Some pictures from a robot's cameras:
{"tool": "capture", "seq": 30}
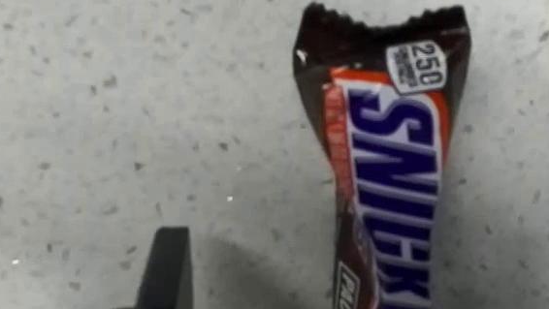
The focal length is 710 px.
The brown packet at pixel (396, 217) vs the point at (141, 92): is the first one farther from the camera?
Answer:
no
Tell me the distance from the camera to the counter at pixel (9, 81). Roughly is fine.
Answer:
About 167 mm from the camera.
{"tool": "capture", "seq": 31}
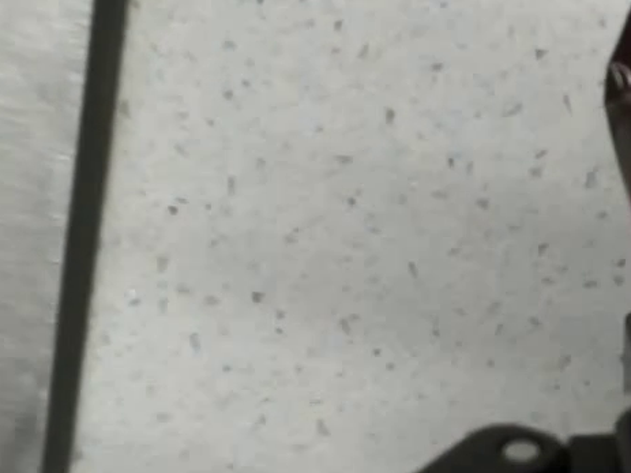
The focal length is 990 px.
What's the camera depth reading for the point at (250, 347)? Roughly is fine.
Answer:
About 248 mm from the camera.
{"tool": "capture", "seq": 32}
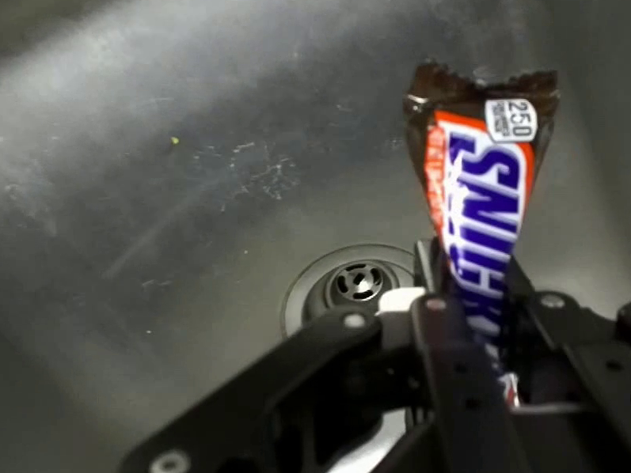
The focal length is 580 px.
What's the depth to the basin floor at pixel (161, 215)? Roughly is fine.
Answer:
Somewhere near 348 mm.
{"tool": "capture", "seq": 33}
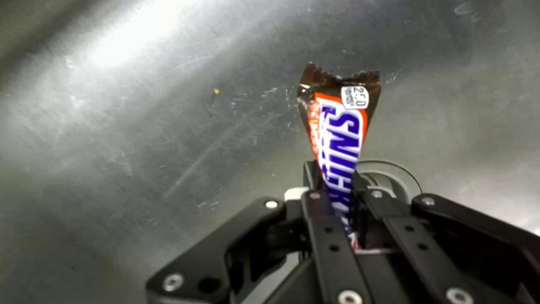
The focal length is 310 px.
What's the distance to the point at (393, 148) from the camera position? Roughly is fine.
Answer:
Close to 252 mm.
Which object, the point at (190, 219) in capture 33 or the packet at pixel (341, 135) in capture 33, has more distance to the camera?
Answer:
The point at (190, 219) in capture 33 is the more distant one.
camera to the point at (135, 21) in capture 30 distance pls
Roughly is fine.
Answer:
Roughly 165 mm.
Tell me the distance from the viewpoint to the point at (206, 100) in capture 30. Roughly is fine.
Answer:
I'd estimate 171 mm.
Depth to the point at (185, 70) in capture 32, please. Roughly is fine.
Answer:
The point at (185, 70) in capture 32 sits about 313 mm away.
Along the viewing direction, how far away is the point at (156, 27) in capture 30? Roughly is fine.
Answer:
Somewhere near 166 mm.
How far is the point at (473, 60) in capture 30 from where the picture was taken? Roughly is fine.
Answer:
It's about 174 mm away.
